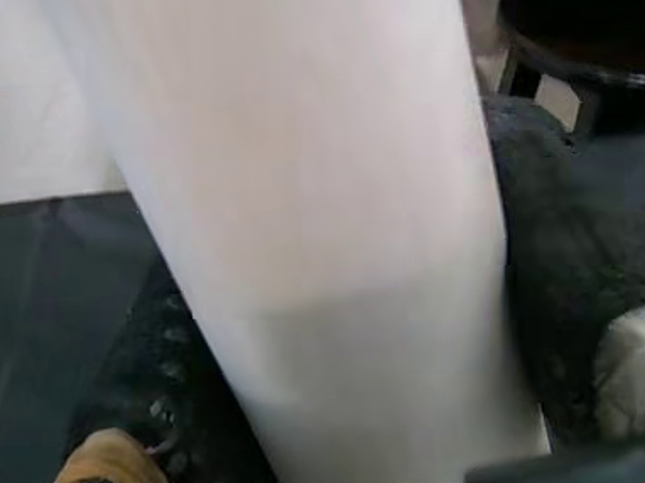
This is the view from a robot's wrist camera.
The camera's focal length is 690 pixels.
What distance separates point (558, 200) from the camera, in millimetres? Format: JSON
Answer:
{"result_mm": 66}
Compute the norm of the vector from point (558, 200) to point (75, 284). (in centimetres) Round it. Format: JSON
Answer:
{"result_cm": 27}
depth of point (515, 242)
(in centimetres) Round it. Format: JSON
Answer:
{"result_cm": 7}
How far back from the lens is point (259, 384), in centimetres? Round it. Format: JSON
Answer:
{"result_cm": 6}
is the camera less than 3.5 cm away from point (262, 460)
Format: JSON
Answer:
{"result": false}
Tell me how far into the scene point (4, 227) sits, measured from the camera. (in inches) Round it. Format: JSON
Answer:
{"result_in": 12}
